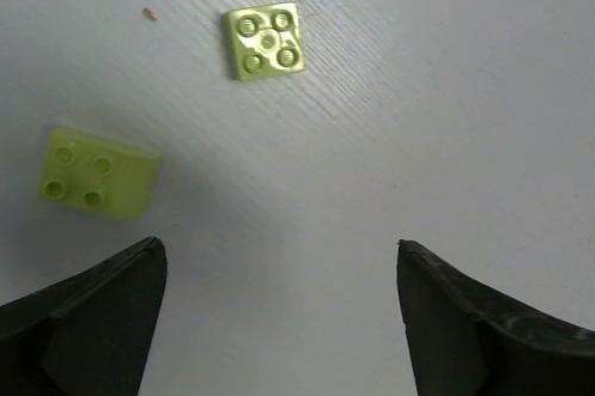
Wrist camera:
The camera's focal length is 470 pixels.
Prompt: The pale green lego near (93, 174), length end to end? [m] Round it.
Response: Approx. 0.05 m

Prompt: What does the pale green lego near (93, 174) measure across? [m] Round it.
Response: Approx. 0.03 m

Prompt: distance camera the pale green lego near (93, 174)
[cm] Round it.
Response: Approx. 21 cm

